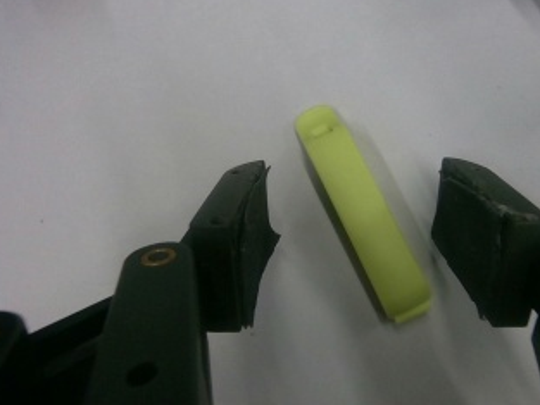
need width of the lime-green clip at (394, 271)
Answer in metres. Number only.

0.012

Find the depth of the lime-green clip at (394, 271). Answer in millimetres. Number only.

97

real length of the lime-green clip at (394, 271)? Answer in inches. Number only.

2.6

